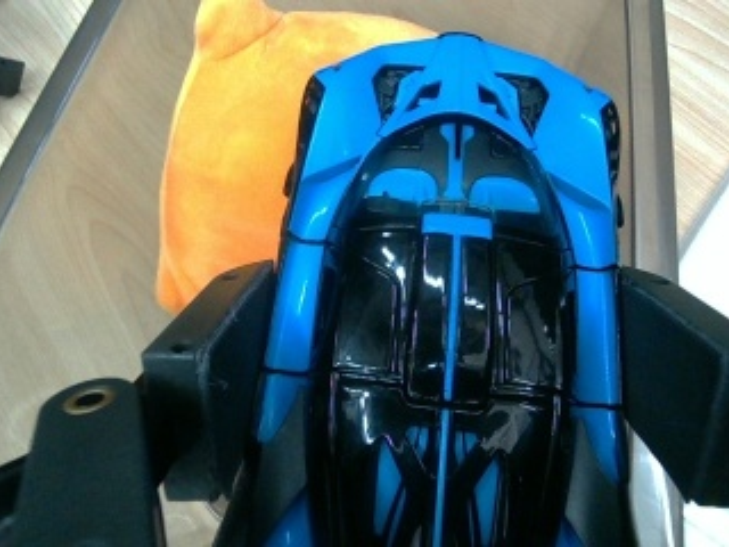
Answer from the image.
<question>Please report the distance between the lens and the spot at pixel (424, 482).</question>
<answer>7.8 cm</answer>
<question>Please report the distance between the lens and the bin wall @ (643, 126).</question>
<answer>26.8 cm</answer>
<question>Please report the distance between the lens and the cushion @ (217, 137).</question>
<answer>15.2 cm</answer>
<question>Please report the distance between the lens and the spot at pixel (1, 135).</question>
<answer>30.6 cm</answer>
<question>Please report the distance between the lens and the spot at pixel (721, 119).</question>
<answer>26.5 cm</answer>
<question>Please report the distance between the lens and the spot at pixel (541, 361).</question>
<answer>8.1 cm</answer>
